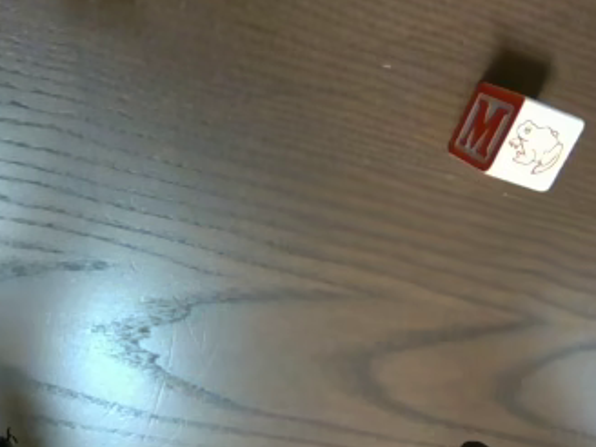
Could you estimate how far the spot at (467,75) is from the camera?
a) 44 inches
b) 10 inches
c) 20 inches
b)

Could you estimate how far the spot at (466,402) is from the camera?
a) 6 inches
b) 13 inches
b)

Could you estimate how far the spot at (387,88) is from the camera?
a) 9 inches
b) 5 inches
a)

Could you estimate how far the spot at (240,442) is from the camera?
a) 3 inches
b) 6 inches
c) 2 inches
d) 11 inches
d)

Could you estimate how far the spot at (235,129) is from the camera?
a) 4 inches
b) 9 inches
b)

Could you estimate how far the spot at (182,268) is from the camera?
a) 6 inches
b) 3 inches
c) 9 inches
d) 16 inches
c)

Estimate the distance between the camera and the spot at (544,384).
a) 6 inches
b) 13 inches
b)

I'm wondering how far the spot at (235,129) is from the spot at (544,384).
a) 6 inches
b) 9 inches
b)

